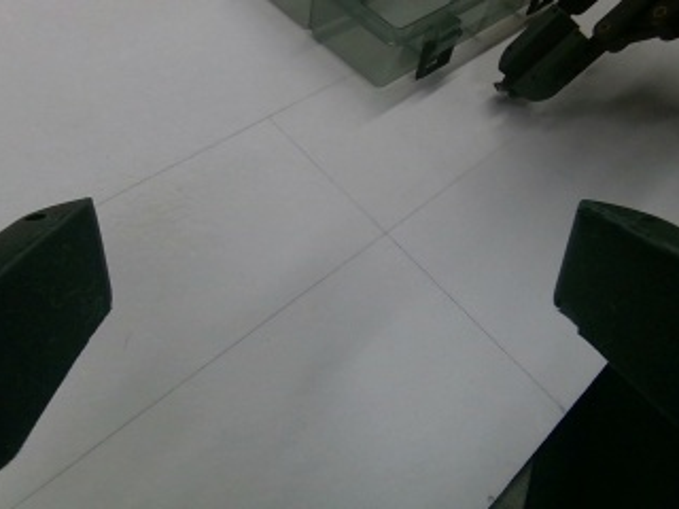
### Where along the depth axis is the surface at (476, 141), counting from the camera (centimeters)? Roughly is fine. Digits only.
27

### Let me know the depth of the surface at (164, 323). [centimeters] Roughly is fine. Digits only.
18

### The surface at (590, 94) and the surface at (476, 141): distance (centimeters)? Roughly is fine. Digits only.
10

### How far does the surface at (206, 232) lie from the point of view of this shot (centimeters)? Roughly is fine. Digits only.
21

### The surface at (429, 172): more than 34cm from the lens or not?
No.

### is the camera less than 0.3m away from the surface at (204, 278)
Yes.

